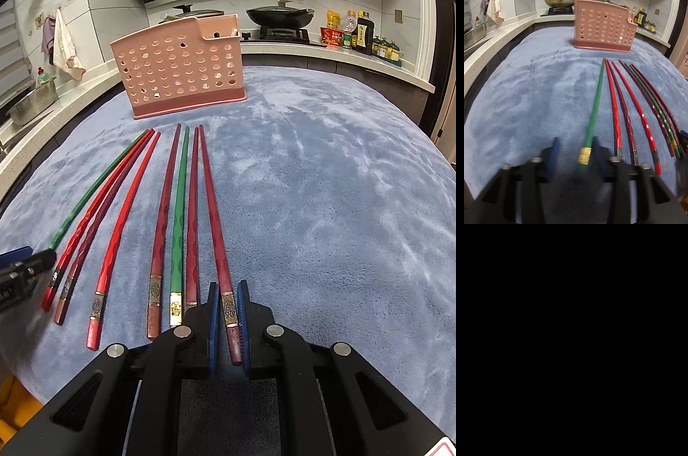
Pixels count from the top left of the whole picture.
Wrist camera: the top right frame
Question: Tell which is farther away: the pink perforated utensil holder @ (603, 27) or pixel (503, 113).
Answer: pink perforated utensil holder @ (603, 27)

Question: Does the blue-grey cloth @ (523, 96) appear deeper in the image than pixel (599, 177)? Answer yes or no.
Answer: yes

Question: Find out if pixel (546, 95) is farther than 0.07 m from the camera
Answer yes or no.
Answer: yes

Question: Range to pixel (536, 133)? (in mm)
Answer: 125

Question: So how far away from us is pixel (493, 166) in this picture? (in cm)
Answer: 9.5

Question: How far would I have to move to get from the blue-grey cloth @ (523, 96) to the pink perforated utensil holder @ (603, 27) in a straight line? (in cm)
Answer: 25.4

